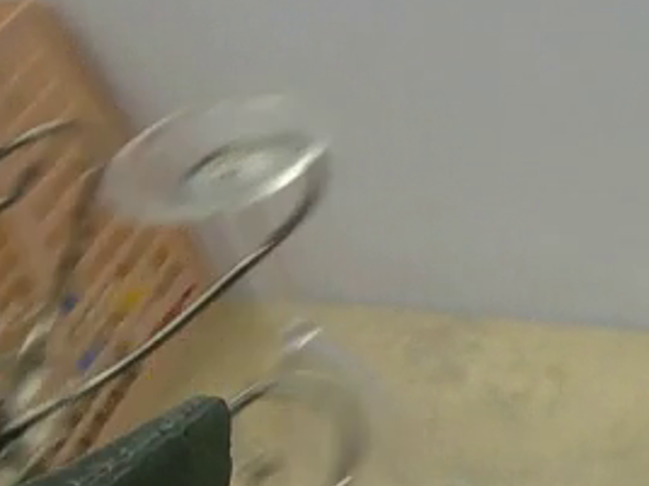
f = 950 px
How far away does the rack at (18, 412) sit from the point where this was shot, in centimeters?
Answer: 30.4
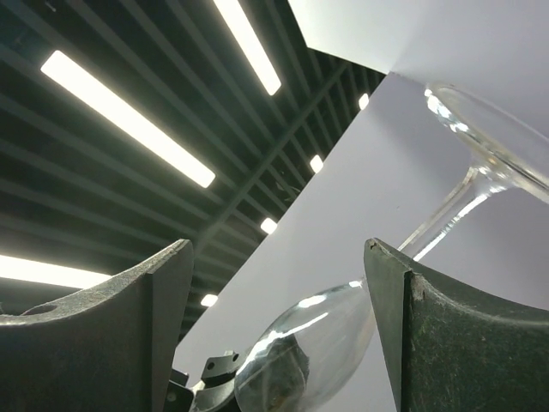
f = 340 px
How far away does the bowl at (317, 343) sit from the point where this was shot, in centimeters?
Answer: 17.0
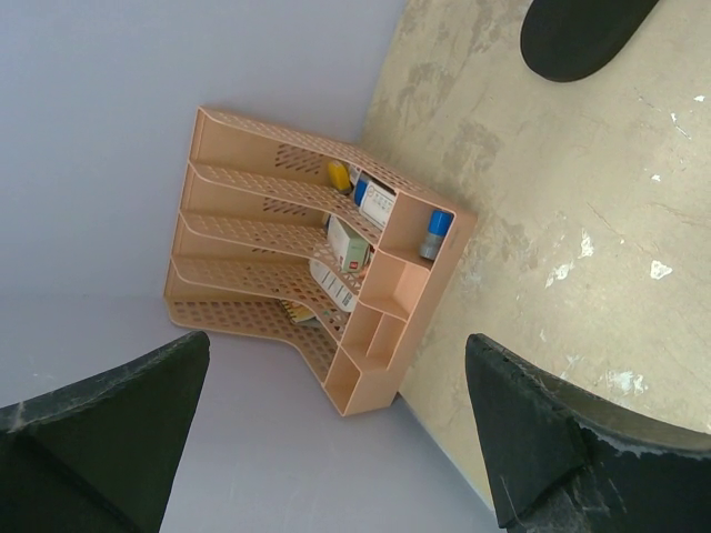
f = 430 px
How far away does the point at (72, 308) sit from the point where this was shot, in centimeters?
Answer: 63.9
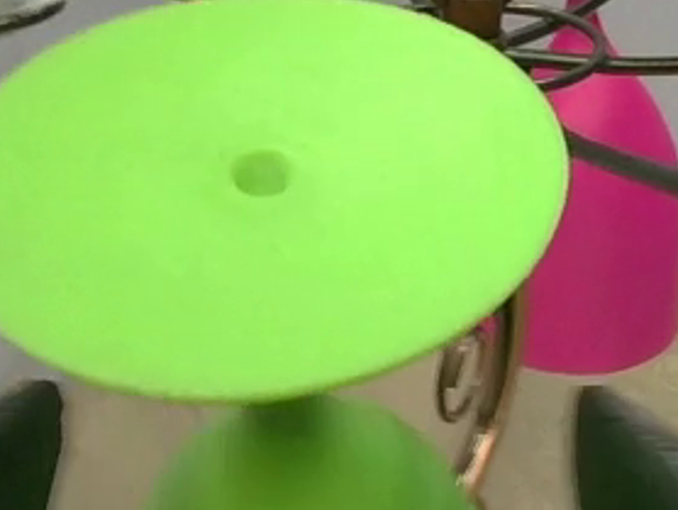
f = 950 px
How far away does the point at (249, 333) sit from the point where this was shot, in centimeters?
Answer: 10.2
